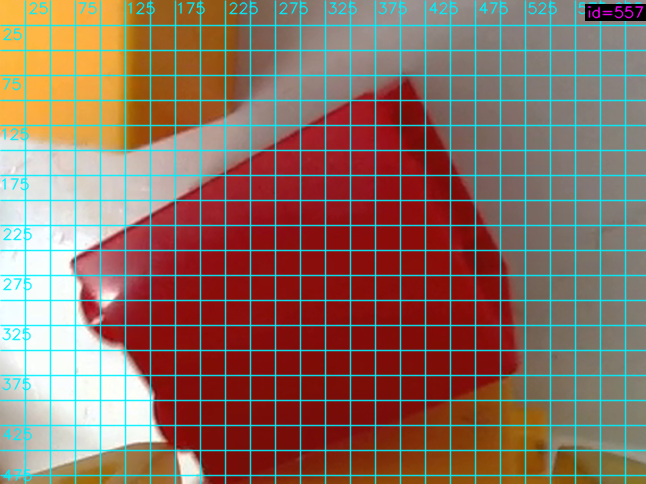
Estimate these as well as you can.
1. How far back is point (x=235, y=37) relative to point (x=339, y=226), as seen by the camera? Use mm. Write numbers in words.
Twenty-six millimetres.
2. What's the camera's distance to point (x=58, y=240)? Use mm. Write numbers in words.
One hundred eleven millimetres.
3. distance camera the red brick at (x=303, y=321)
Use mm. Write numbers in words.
Seventy-one millimetres.
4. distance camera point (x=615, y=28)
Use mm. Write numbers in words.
Eighty-four millimetres.
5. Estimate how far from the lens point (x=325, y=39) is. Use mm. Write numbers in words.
Ninety-two millimetres.
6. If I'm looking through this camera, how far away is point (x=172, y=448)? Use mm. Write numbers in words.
Eighty-one millimetres.
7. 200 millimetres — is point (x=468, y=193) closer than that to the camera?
Yes.
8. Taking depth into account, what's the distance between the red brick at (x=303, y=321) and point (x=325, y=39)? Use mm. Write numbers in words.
Forty-two millimetres.
